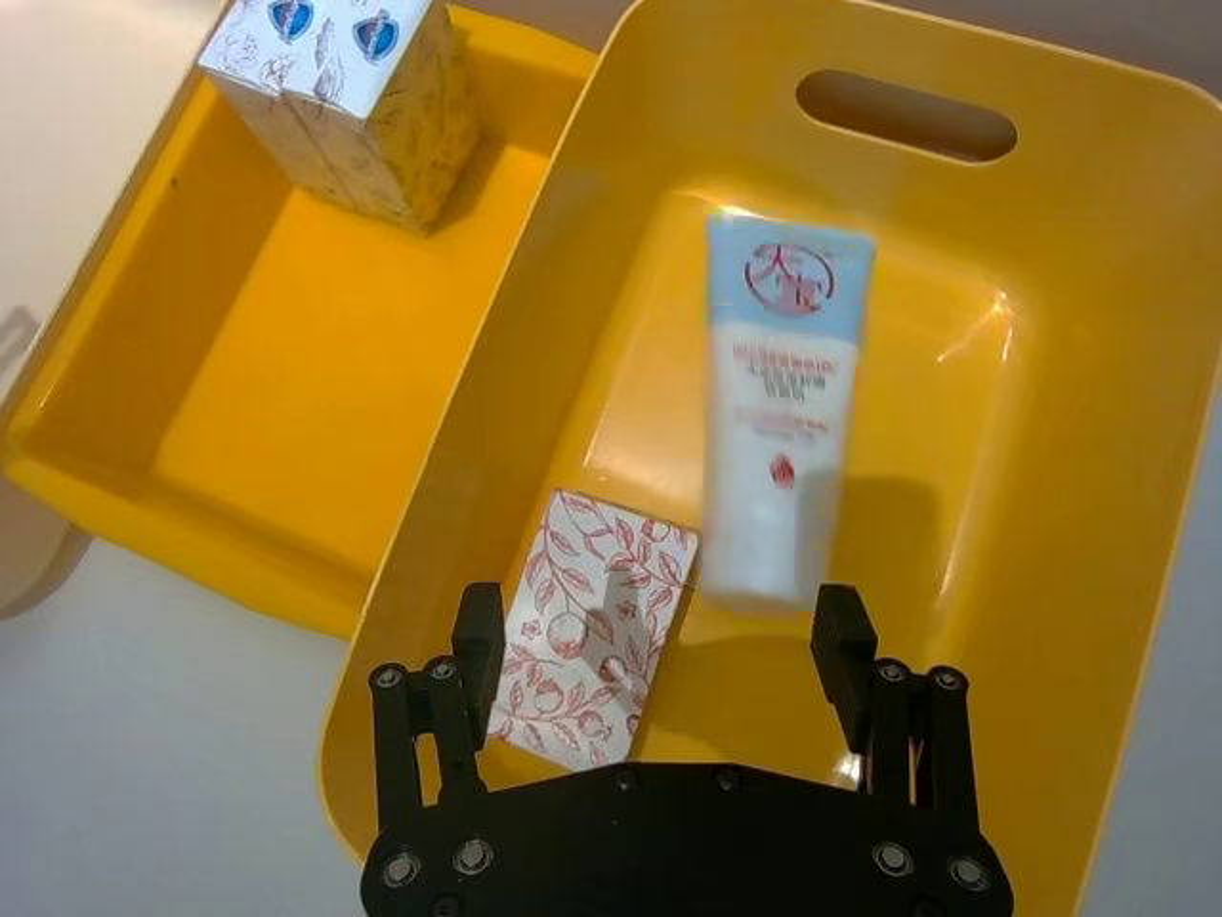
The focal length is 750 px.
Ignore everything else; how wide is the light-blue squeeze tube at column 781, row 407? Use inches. 2.0 inches
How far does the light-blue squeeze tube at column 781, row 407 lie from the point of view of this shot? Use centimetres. 27.0 centimetres
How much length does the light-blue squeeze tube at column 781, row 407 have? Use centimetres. 14.0 centimetres
